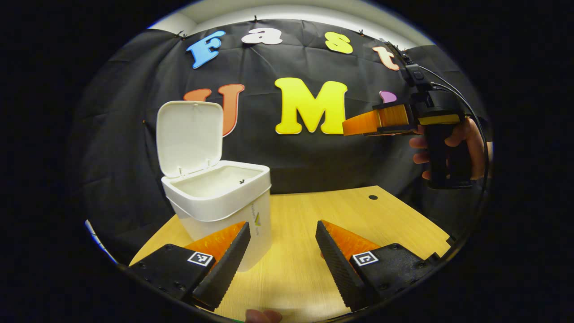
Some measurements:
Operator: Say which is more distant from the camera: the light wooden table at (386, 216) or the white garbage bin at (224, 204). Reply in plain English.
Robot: When the light wooden table at (386, 216) and the white garbage bin at (224, 204) are compared by camera distance, the farther is the light wooden table.
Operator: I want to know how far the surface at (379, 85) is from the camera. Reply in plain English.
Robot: From the lens, the surface at (379, 85) is about 54.6 centimetres away.
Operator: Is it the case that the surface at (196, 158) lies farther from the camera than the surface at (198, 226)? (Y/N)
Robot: Y.
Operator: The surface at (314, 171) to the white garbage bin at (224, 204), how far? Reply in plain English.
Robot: The segment joining the surface at (314, 171) and the white garbage bin at (224, 204) has a length of 53.6 centimetres.
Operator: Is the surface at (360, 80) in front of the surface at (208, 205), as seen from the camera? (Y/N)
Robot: N.
